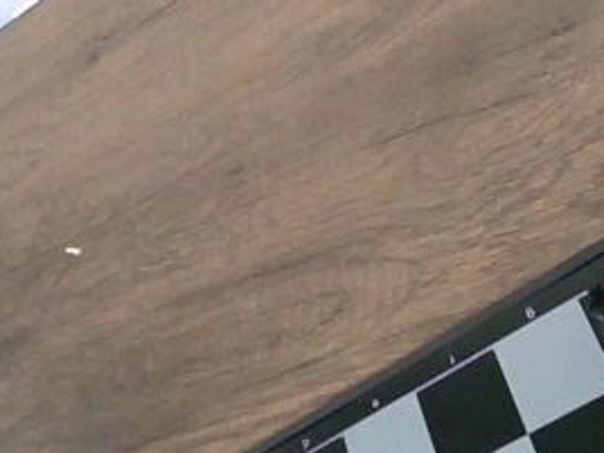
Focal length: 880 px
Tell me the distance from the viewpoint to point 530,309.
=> 280 millimeters
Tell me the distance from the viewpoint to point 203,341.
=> 398 millimeters
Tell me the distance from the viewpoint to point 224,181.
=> 435 millimeters
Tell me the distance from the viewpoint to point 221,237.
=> 420 millimeters
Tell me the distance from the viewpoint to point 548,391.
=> 264 millimeters
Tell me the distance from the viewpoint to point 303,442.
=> 317 millimeters
